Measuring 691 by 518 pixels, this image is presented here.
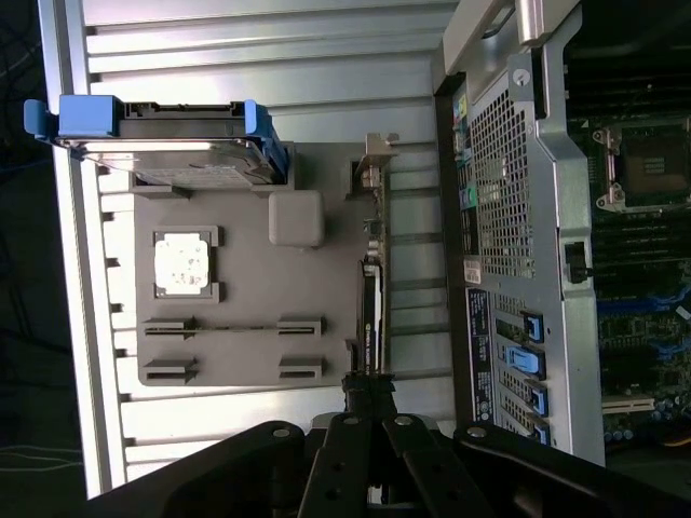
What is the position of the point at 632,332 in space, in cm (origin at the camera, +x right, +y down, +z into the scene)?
(24.4, 5.8, 35.7)

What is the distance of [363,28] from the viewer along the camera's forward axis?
364 mm

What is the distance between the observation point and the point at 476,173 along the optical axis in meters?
0.309

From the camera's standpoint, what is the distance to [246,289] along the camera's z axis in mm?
364

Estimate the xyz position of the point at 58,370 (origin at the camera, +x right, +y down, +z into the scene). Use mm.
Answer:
(-819, 306, 1206)

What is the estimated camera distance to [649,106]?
35.0cm

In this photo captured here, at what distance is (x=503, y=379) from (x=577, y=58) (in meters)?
0.268

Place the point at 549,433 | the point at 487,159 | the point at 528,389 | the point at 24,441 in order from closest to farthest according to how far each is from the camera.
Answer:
the point at 549,433 → the point at 528,389 → the point at 487,159 → the point at 24,441

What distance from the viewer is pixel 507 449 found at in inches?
3.70

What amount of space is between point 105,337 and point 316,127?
0.260 m

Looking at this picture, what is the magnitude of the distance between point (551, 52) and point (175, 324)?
31.3 cm

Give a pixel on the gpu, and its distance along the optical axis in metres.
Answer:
(371,291), 0.290 metres

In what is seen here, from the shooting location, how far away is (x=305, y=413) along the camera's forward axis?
1.232ft

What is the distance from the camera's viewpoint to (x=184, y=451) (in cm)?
37.5

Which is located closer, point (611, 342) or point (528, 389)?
point (528, 389)

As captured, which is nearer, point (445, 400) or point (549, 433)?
point (549, 433)

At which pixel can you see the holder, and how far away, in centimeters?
[248,355], 36.5 centimeters

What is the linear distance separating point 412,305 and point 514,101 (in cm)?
19.1

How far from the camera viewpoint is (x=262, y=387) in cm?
37.4
